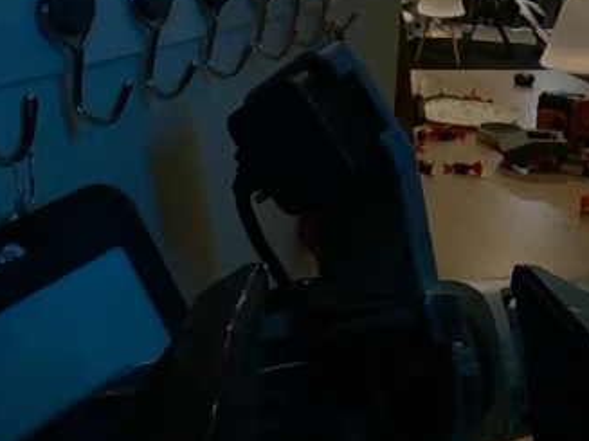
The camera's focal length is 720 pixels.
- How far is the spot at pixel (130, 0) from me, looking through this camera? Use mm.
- approx. 232 millimeters
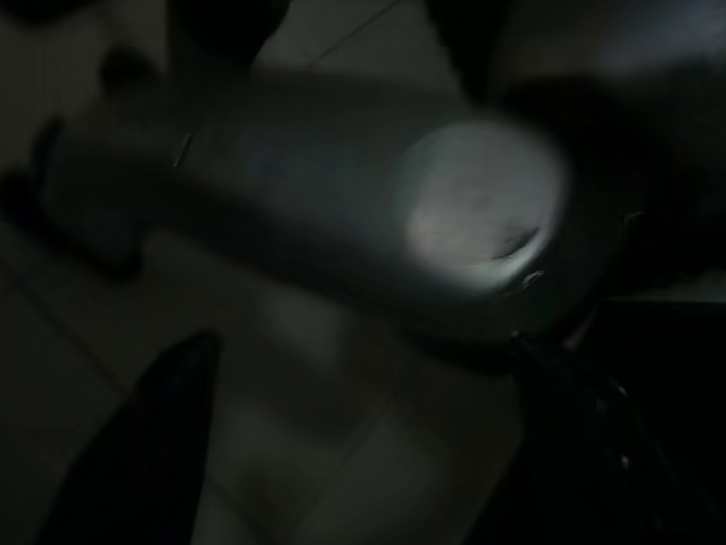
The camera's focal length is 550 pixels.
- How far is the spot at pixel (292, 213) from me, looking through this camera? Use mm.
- approx. 208 millimeters
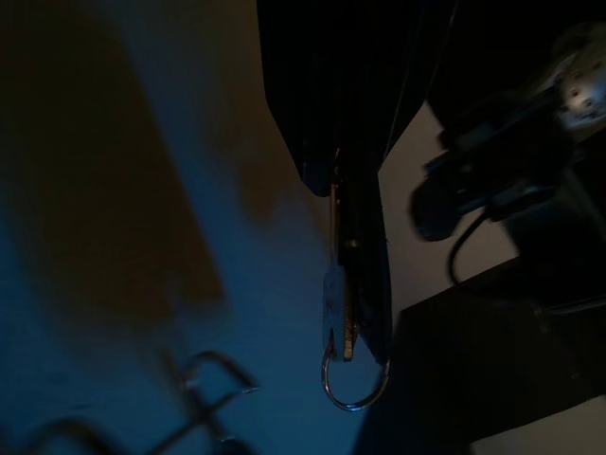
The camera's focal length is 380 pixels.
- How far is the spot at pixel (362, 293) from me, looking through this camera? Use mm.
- approx. 75 millimeters
